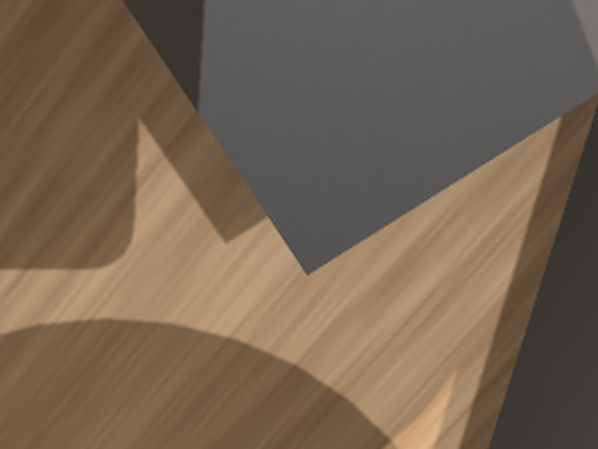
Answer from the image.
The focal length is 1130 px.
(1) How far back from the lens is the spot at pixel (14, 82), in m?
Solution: Approximately 0.104 metres
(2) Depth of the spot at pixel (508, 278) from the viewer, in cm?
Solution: Approximately 11.5 centimetres
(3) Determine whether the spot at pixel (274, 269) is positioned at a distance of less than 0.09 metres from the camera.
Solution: Nope
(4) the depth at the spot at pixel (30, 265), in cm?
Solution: Approximately 10.9 centimetres
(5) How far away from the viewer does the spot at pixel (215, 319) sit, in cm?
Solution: Approximately 11.3 centimetres
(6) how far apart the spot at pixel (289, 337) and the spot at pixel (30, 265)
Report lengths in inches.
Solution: Approximately 1.1 inches
